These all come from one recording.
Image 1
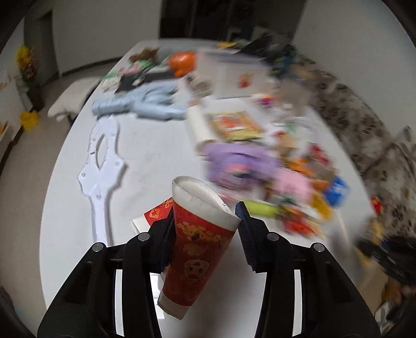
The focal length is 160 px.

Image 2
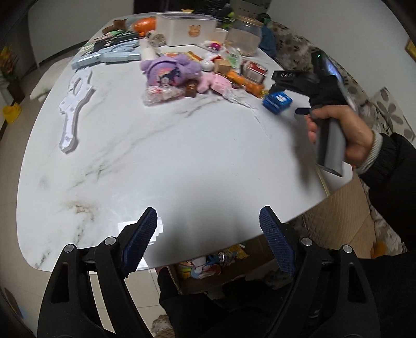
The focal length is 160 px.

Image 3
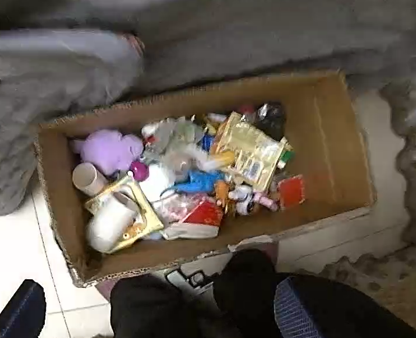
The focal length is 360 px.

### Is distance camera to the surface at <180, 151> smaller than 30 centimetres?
no

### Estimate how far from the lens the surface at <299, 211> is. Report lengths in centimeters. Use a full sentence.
The surface at <299, 211> has a depth from the camera of 55.4 centimetres.

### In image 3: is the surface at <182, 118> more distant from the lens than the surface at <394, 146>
no

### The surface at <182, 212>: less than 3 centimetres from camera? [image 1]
no

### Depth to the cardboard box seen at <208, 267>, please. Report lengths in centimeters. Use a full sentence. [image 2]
The camera is separated from the cardboard box seen at <208, 267> by 58.6 centimetres.

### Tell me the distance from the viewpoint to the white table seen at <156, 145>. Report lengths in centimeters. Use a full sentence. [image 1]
Measured from the camera, the white table seen at <156, 145> is 27.8 centimetres away.

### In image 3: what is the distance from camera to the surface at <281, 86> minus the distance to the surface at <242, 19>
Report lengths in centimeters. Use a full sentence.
The surface at <281, 86> is farther from the camera than the surface at <242, 19> by 29.4 centimetres.

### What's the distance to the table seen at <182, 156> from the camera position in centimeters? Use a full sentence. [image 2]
The table seen at <182, 156> has a depth from the camera of 22.2 centimetres.

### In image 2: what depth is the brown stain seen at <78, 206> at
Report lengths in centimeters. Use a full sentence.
Looking through the camera, the brown stain seen at <78, 206> is about 15.6 centimetres away.

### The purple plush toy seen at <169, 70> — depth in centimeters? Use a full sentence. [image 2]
The camera sees the purple plush toy seen at <169, 70> at a depth of 22.6 centimetres.

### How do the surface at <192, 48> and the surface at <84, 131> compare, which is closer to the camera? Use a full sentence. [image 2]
The surface at <192, 48> and the surface at <84, 131> differ in depth, and the closer of them is the surface at <84, 131>.

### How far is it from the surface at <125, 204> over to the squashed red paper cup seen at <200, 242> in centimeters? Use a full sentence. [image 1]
distance from the surface at <125, 204> to the squashed red paper cup seen at <200, 242> is roughly 17.5 centimetres

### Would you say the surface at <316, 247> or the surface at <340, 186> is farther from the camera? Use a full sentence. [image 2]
Given the surface at <316, 247> and the surface at <340, 186>, the farther one from the lens is the surface at <340, 186>.

